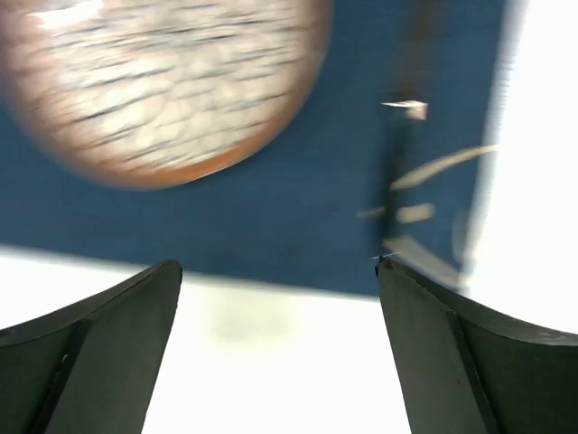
Operator: Report the depth value at the spot at pixel x=467, y=40. Answer in a sentence.
Robot: From where the picture was taken, the spot at pixel x=467, y=40 is about 22.4 cm away.
Operator: Camera-to-spot at pixel x=69, y=165 range? Answer in a sentence.
Robot: The depth at the spot at pixel x=69, y=165 is 28.8 cm.
Operator: What's farther from the viewpoint: the spot at pixel x=484, y=241 or the spot at pixel x=111, y=263? Answer in a sentence.
Robot: Looking at the spot at pixel x=484, y=241 and the spot at pixel x=111, y=263, the one further back is the spot at pixel x=111, y=263.
Operator: Distance from the spot at pixel x=467, y=40 to the spot at pixel x=69, y=165? Answer in a sentence.
Robot: The distance from the spot at pixel x=69, y=165 to the spot at pixel x=467, y=40 is 30.7 cm.
Operator: Say whether the spot at pixel x=302, y=262 sits closer to the lens than the spot at pixel x=82, y=419 does.
Robot: no
Operator: How far back from the lens is the spot at pixel x=221, y=128? Answer in a sentence.
Robot: In this image, the depth of the spot at pixel x=221, y=128 is roughly 24.6 cm.
Operator: The spot at pixel x=111, y=263 from the spot at pixel x=302, y=262, distance? Answer in a sentence.
Robot: The spot at pixel x=111, y=263 and the spot at pixel x=302, y=262 sit about 16.2 cm from each other.
